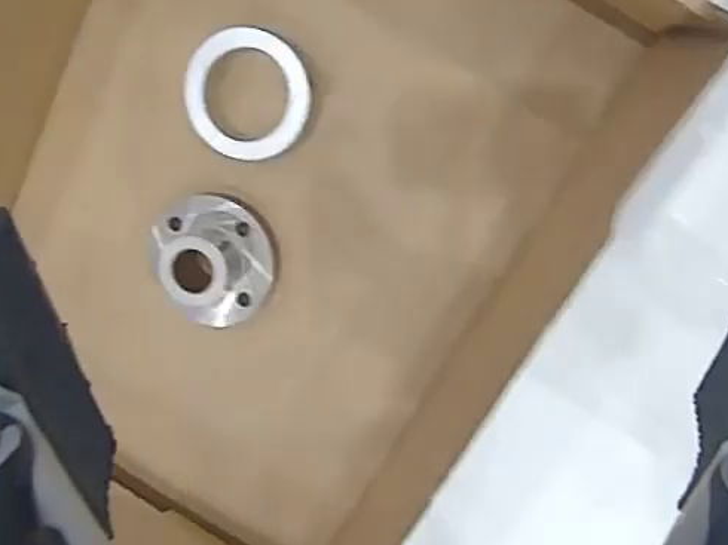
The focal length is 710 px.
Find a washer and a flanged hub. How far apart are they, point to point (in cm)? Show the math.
Washer: at (247, 92), depth ≈ 27.9 cm
Flanged hub: at (208, 257), depth ≈ 27.9 cm
Gap across the image ≈ 6.6 cm
Depth gap = 27.9 − 27.9 = 0.0 cm
Total distance = √(gap across the image² + depth gap²) = √(6.6² + 0.0²) = 6.6 cm
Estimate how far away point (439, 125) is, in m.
0.269
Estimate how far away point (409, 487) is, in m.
0.261
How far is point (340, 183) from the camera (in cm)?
28.3
